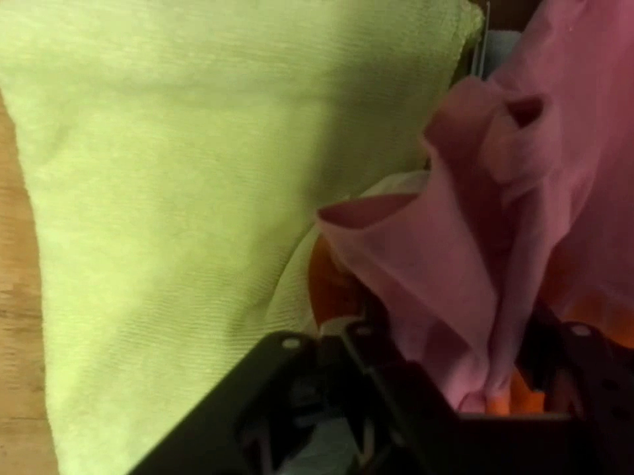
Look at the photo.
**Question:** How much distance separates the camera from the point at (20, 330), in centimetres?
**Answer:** Around 24.4 cm

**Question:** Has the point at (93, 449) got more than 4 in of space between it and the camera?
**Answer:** Yes

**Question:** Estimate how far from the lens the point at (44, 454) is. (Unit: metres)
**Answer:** Around 0.271 m

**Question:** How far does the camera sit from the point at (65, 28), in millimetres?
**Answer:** Around 171 mm

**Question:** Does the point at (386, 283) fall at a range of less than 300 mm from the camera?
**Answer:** Yes

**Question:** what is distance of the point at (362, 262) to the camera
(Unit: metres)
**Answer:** Around 0.141 m

